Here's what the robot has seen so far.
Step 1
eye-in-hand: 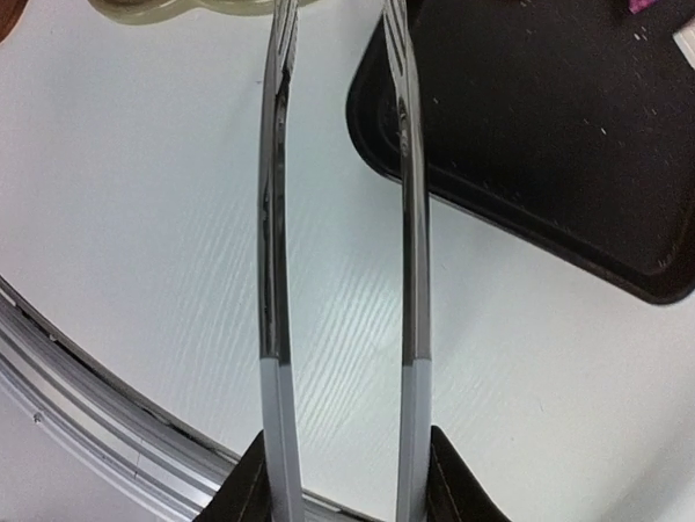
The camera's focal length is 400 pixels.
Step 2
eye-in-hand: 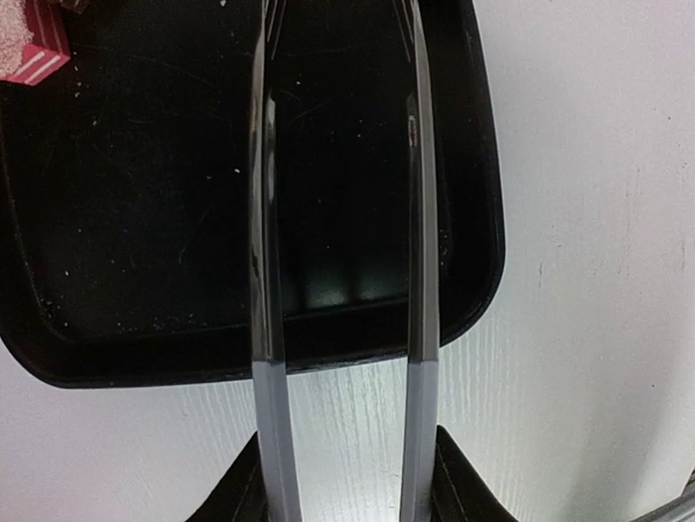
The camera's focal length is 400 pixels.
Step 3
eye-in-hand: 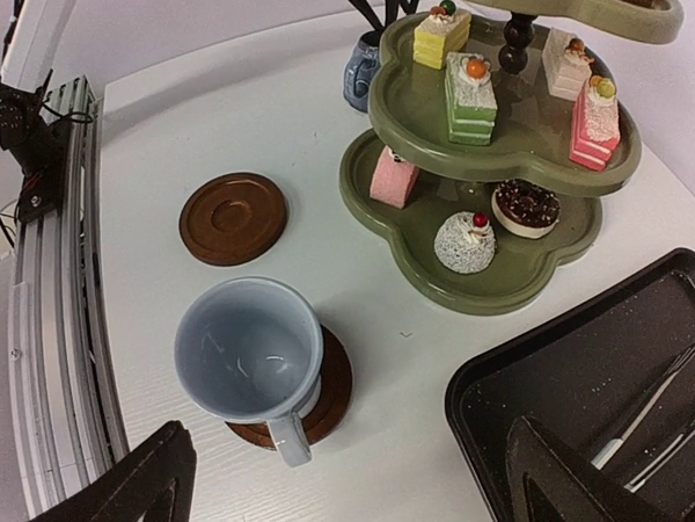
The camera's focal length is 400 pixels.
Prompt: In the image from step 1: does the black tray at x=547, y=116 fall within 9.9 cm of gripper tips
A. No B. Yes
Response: A.

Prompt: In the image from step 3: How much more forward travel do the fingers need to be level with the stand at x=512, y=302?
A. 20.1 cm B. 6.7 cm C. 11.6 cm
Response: A.

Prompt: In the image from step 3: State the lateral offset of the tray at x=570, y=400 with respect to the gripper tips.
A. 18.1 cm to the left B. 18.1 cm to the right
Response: B.

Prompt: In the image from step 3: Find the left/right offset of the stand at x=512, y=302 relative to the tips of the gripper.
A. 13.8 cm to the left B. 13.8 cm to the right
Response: B.

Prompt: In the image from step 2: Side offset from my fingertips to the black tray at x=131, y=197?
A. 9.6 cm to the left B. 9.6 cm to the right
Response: A.

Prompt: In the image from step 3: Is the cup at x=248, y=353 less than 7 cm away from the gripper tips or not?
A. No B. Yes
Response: A.

